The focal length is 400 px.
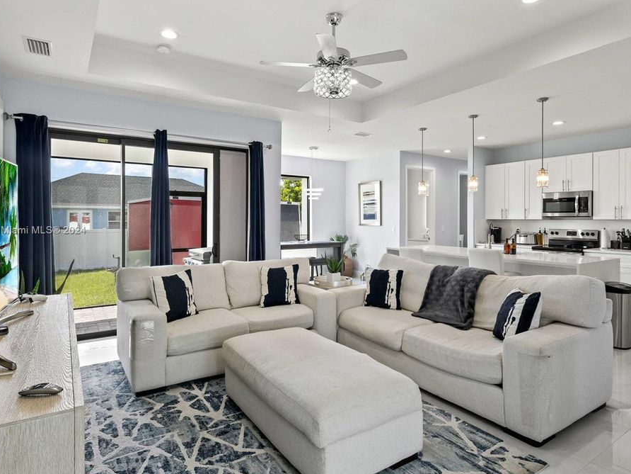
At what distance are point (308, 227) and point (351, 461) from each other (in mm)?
6802

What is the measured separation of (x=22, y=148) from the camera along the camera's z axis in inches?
146

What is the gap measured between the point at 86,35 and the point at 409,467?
11.5ft

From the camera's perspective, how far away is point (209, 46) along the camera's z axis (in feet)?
12.0

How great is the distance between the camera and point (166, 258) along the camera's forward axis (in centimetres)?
451

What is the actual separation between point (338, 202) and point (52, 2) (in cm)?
680

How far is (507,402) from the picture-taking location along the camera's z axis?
2.33 metres

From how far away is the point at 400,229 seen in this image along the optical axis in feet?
24.9

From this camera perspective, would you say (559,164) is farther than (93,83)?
Yes

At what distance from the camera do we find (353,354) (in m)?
2.42

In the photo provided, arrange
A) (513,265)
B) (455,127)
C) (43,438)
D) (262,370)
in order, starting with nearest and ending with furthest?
(43,438) < (262,370) < (513,265) < (455,127)

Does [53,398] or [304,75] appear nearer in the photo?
[53,398]

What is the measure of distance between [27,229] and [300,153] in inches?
197

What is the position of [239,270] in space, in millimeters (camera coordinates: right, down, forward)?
(-758, 330, 4005)

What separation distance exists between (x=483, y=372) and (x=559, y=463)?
546 millimetres

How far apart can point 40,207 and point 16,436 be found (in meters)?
3.36

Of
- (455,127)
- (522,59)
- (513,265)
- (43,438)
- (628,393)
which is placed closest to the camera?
(43,438)

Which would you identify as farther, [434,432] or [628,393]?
[628,393]

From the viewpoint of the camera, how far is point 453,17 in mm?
3100

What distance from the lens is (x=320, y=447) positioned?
1.80m

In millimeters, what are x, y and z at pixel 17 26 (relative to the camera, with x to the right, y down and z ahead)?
(-2052, -1446, 2740)

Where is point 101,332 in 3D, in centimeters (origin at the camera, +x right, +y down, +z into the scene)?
(-227, 101, 427)

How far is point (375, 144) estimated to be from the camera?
6.92 meters
